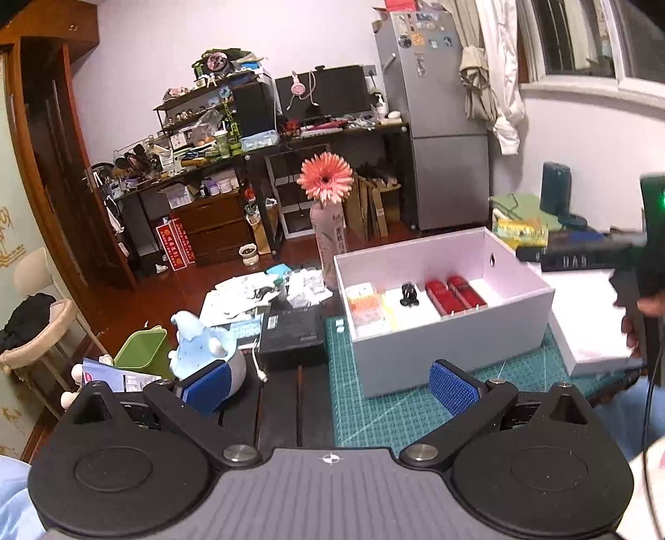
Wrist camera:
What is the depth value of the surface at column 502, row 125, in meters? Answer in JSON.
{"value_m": 1.26}

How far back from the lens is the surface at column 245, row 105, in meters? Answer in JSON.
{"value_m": 1.52}

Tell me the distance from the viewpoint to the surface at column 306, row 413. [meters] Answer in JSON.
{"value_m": 0.39}

